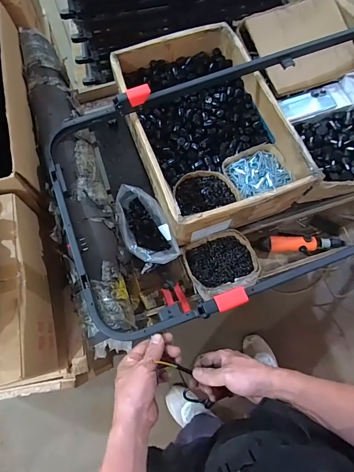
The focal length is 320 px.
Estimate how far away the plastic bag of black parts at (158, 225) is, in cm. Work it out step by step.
Endpoints: (124, 184), (160, 264)
True size ≈ 22.1 cm
Size in pixels = √((160 − 124)² + (264 − 184)²) = 88 px
Depth = focal length × true size / size in pixels = 320 × 22.1 / 88 = 80.4 cm
